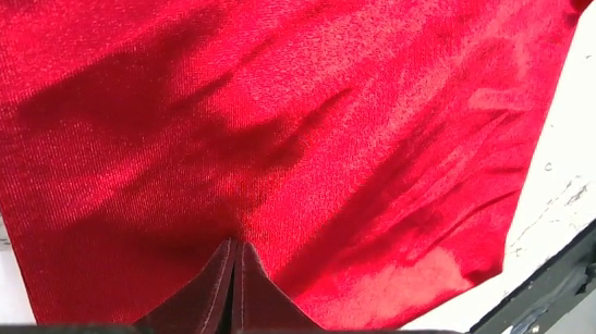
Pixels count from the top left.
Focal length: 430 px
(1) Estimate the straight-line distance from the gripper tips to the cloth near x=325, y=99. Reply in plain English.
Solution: approx 60 millimetres
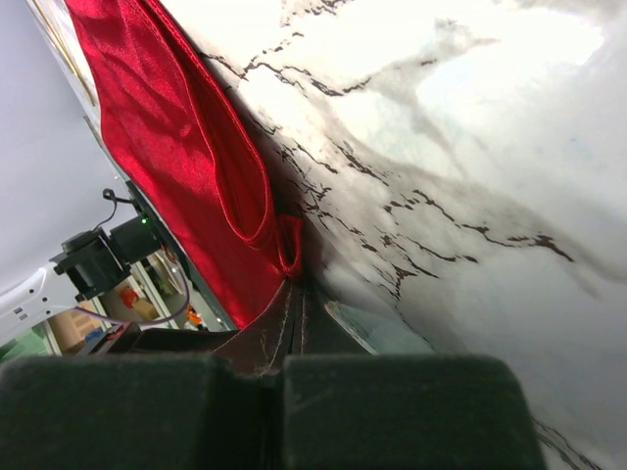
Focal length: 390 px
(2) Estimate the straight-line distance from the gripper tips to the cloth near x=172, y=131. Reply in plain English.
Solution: approx 110 millimetres
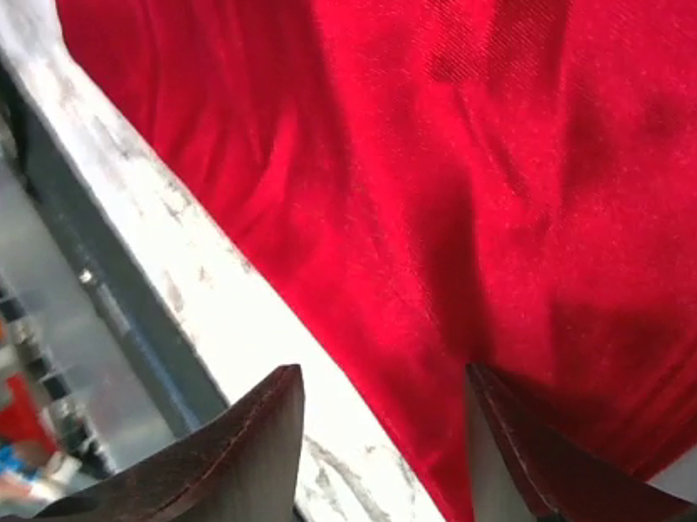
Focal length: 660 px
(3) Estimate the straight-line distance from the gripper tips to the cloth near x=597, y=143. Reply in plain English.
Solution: approx 74 millimetres
